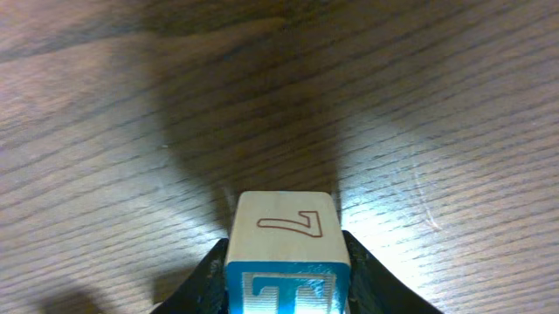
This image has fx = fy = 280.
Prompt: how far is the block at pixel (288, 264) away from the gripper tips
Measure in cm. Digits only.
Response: 2.5

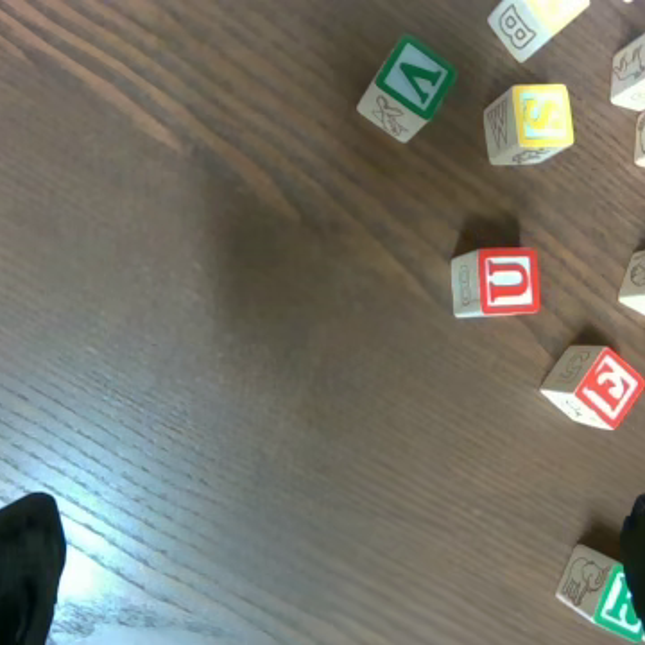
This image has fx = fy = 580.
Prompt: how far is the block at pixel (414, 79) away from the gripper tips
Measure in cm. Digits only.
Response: 22.3

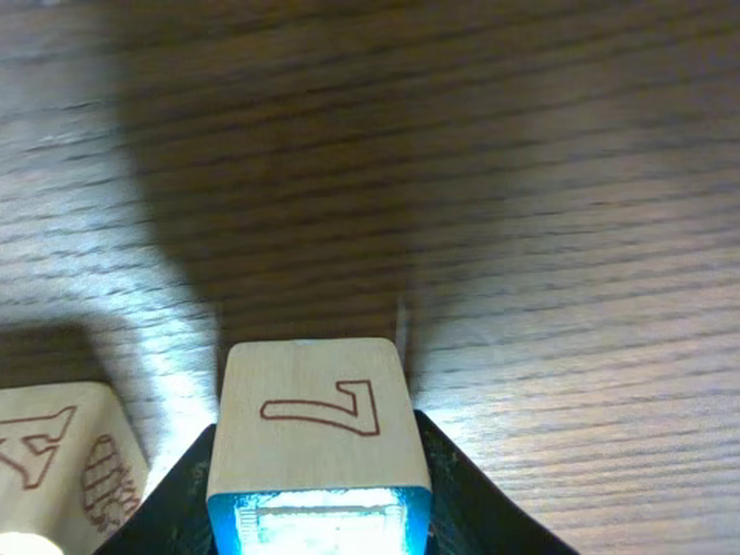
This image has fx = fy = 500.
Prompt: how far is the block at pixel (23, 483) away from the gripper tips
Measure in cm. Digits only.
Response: 4.7

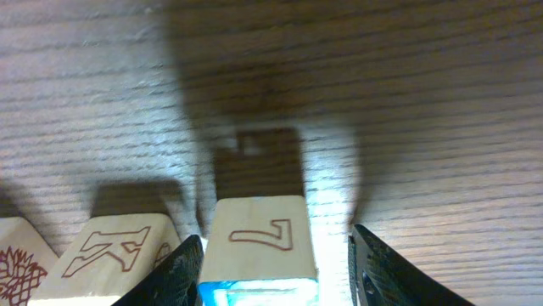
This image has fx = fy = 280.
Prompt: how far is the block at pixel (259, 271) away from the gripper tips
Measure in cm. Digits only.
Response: 2.7

